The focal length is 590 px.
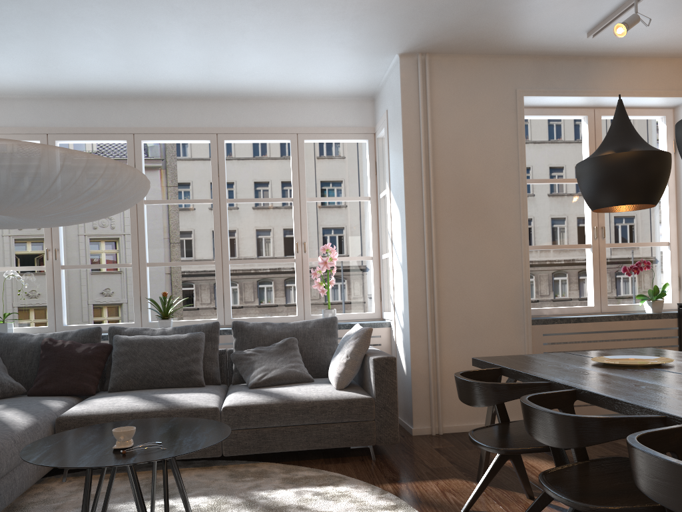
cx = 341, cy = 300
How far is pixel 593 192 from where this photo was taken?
274 centimetres

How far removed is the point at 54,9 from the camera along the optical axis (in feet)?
11.3

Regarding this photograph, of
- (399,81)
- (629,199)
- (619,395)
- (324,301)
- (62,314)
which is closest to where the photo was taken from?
(619,395)

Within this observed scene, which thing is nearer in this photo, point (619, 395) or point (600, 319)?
point (619, 395)

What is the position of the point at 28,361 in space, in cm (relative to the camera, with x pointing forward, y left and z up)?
(418, 222, -44)

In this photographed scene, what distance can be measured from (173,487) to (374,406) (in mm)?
1279

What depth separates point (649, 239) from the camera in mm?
47901

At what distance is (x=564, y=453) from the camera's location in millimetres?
2385

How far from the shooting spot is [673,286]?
191 inches

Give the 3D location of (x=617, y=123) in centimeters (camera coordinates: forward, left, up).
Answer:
(276, -129, 83)

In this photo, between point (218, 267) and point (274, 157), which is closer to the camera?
point (218, 267)

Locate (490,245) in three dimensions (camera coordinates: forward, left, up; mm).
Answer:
(4404, -1118, 413)

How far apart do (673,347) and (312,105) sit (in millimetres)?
3571

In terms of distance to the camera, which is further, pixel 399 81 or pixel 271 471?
pixel 399 81

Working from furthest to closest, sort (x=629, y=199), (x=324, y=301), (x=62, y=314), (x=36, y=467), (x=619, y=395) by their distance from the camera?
(x=324, y=301)
(x=62, y=314)
(x=36, y=467)
(x=629, y=199)
(x=619, y=395)

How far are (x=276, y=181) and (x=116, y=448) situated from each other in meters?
58.3

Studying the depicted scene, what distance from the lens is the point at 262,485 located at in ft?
10.8

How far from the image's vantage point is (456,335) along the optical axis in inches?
172

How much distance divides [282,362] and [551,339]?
2.04 meters

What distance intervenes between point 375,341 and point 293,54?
2311 mm

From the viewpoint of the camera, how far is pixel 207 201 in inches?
199

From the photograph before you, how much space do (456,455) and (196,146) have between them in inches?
2362

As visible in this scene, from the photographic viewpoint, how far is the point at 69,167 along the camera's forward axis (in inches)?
88.3
